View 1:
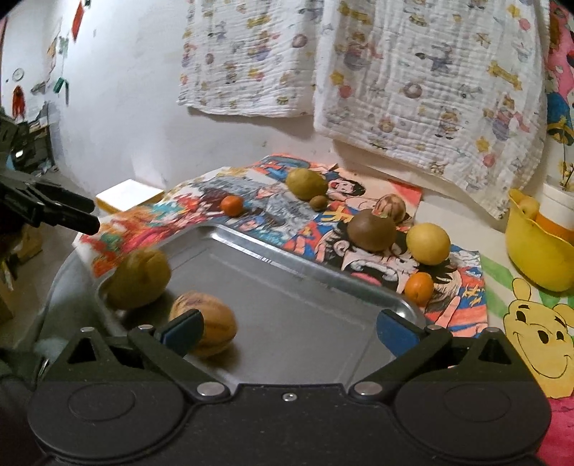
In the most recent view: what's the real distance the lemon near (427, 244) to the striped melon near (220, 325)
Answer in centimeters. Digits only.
26.3
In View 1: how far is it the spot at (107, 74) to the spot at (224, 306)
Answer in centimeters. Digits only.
157.7
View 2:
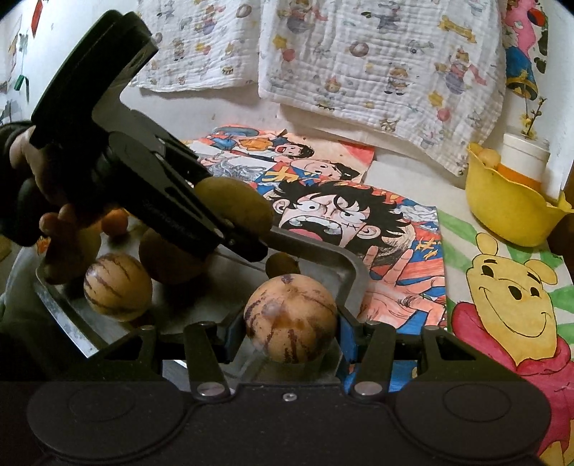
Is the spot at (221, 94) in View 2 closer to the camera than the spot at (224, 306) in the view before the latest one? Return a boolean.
false
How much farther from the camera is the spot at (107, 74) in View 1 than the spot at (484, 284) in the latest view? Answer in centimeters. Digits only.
73.7
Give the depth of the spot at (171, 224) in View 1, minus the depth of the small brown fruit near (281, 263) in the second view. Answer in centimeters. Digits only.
16.2
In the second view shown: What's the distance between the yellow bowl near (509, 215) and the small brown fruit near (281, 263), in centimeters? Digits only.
32.0
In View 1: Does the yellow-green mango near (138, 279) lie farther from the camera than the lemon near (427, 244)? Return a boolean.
false
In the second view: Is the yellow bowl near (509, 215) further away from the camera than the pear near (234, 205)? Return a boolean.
true
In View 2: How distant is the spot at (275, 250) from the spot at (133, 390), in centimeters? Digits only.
21.8
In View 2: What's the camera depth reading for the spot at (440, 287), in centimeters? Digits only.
20.4
